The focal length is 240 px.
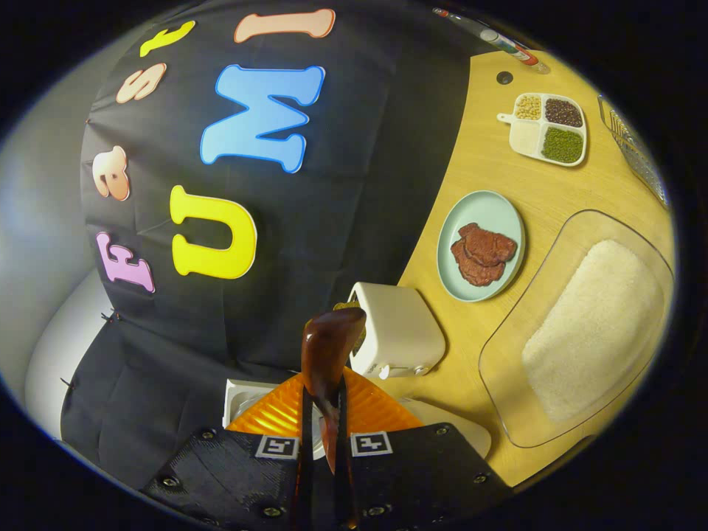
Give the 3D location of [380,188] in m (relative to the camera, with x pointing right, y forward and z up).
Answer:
(0.070, 0.562, 0.217)

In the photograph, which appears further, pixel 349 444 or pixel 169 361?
pixel 169 361

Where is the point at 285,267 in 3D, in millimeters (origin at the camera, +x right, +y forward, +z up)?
(-203, 680, -6)

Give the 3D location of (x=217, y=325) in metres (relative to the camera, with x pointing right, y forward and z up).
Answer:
(-0.540, 0.803, -0.275)

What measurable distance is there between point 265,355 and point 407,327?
2.527ft

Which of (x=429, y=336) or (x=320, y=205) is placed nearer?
(x=429, y=336)

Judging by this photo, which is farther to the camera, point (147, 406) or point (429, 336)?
point (147, 406)

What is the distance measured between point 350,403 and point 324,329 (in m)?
0.05

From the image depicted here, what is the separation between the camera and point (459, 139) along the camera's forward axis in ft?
1.50

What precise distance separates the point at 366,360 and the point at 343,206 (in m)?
0.41

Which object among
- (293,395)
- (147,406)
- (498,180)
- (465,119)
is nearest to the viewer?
(293,395)

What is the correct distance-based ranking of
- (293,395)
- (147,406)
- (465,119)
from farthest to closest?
(147,406), (465,119), (293,395)

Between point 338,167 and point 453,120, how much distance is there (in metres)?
0.34

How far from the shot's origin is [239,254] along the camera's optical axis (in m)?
0.64

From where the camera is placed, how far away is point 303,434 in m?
0.07

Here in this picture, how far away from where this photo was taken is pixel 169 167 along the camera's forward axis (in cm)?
46.5

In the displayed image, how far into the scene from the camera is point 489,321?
330 millimetres

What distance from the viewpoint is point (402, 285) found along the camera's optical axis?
2.222ft

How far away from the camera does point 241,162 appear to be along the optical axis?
0.50m

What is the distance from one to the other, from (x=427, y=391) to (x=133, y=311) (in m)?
1.26

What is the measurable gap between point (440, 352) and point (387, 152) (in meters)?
0.51

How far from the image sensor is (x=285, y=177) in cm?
53.2

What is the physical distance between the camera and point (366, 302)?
43.9cm
